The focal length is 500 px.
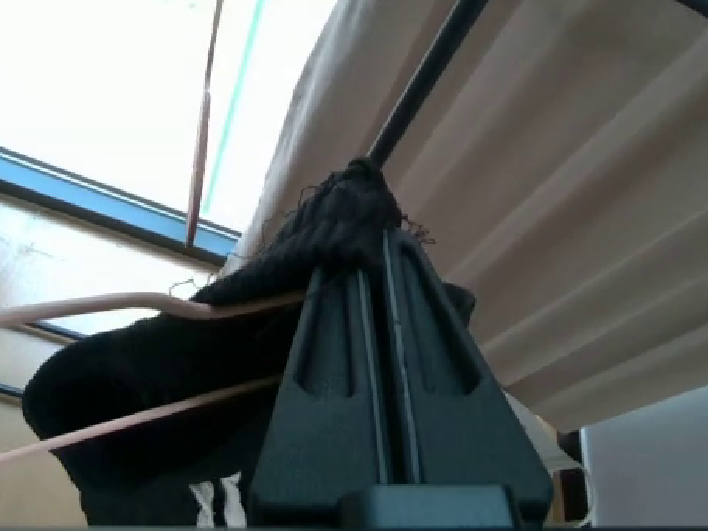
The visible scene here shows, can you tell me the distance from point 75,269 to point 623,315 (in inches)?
47.51

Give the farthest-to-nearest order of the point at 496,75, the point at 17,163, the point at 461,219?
the point at 17,163 → the point at 461,219 → the point at 496,75

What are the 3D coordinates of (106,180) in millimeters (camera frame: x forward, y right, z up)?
(1359, -696, 239)

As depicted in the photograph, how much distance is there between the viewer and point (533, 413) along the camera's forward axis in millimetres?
1253

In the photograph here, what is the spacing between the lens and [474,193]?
32.39 inches

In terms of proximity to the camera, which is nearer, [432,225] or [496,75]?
[496,75]

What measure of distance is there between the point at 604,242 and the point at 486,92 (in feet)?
1.114

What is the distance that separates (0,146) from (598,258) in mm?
1440

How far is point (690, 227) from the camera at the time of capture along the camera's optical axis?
74.9 centimetres

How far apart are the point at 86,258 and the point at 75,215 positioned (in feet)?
0.451

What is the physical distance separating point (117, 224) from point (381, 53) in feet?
3.109

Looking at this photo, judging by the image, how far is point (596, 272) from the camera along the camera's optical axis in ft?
2.876

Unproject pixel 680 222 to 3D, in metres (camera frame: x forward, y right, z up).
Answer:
(0.748, 0.479, 0.063)

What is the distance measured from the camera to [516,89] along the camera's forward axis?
65.0 cm

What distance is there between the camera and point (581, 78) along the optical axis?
0.622 m

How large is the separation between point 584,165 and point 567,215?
102mm

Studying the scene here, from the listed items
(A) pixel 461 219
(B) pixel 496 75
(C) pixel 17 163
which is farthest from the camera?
(C) pixel 17 163

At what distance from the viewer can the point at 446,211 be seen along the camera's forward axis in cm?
88.0

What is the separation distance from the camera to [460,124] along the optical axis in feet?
2.341

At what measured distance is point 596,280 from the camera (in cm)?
88.8

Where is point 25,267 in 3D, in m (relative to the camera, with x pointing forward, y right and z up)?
(1.138, -0.779, -0.005)

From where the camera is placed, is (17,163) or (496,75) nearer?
(496,75)

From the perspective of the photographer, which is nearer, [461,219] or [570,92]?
[570,92]
